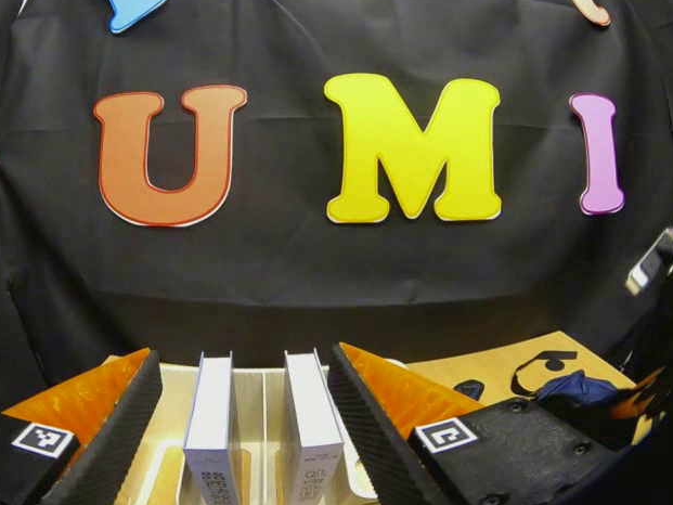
Pixel [344, 131] lies at roughly 0.525m from the camera.
The segment joining pixel [117, 261] and pixel [146, 96] has a length of 0.359m.
The depth of pixel [2, 290] is 0.477m.
Pixel [212, 28] lies at a distance from pixel [421, 7] of about 0.403m.
Pixel [421, 7] sits 0.477m from the camera.
